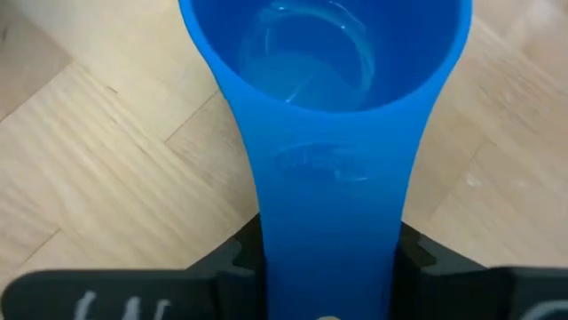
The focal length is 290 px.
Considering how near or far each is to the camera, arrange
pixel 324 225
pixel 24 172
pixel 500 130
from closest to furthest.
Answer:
1. pixel 324 225
2. pixel 24 172
3. pixel 500 130

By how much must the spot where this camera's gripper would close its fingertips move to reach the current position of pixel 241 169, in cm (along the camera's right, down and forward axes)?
(-2.8, -1.6, 0.3)

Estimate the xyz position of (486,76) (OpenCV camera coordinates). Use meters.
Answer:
(0.093, -0.039, 0.131)

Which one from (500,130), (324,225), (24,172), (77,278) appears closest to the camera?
(77,278)

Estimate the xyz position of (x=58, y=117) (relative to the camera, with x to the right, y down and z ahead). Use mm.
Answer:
(-88, -17, 110)

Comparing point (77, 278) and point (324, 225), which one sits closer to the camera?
point (77, 278)

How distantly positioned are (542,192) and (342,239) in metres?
0.110

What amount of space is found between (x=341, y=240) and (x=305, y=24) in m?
0.083

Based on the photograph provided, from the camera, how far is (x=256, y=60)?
0.360ft

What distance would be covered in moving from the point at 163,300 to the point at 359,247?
0.047 meters

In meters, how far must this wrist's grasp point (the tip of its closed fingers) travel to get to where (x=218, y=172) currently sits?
0.039

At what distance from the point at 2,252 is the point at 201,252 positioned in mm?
68

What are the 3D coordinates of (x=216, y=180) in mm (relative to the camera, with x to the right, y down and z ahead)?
(-26, 7, 111)

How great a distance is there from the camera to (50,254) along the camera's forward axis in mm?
100

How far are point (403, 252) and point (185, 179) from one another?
8.0cm

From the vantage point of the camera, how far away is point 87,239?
0.336 ft

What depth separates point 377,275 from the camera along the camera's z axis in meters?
0.071

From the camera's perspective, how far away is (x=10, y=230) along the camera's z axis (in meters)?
0.101

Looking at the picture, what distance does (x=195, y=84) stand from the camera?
0.118 m

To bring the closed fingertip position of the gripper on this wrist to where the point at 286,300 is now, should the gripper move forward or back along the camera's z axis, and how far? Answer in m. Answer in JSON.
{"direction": "back", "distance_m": 0.037}

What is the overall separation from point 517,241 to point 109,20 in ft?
0.635

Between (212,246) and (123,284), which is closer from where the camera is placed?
(123,284)

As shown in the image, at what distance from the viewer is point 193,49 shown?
0.121m

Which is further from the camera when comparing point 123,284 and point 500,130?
point 500,130

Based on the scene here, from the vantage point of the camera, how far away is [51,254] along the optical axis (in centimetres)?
10.0

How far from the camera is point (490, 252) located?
0.114 metres

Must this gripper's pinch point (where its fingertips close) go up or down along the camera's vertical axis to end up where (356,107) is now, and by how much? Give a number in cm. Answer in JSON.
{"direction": "up", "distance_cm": 3.9}
